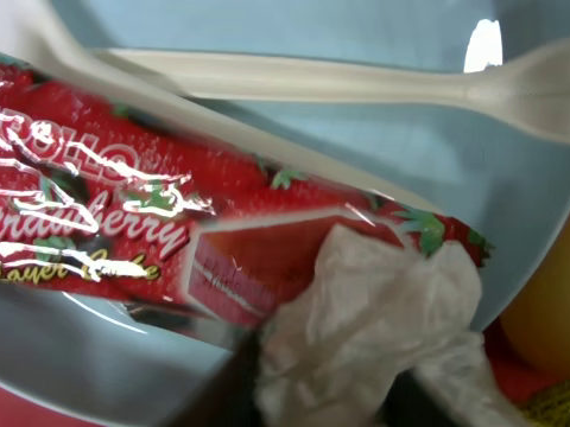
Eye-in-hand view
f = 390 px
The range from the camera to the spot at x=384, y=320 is 77 millimeters.
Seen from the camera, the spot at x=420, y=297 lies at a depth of 78 millimeters.
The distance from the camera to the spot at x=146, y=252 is 85 millimeters.
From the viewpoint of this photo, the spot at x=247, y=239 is 84 millimeters away.
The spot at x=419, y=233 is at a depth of 86 millimeters.
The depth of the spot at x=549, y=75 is 89 millimeters.
